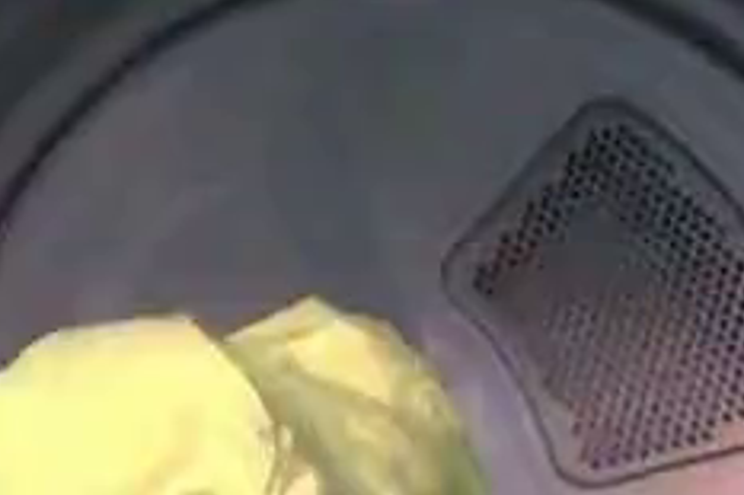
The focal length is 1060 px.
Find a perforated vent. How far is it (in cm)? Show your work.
Position in the image: (637, 397)
Edges: (539, 161), (719, 451)
Span in the image = √((719 − 539)² + (451 − 161)²) = 341 px
Actual span ≈ 21.6 cm
Distance from the camera = focal length × actual span / span in the image = 1060 × 21.6 / 341 = 67.1 cm
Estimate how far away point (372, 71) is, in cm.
70.1
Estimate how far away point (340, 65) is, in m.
0.70
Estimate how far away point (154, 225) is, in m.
0.72
